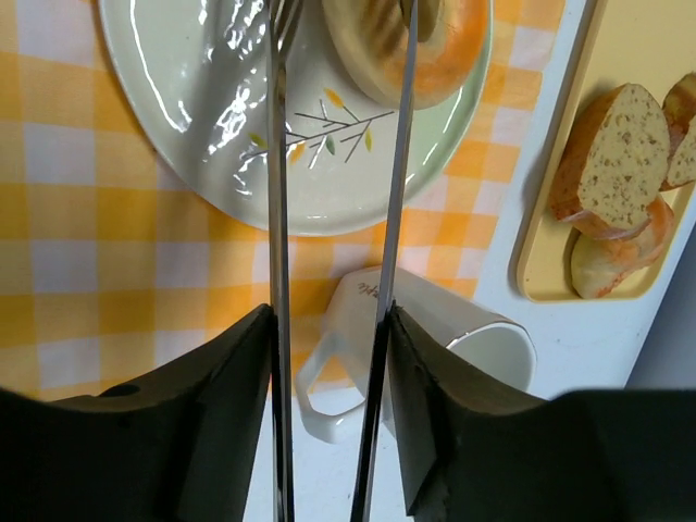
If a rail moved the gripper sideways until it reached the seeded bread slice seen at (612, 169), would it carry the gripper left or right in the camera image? Right.
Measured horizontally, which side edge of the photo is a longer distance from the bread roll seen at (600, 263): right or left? Left.
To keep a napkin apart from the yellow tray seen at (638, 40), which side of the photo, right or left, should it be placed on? Left.
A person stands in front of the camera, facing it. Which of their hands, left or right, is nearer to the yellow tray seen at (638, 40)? Left.
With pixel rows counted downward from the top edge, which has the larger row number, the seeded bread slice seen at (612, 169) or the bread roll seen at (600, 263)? The bread roll.
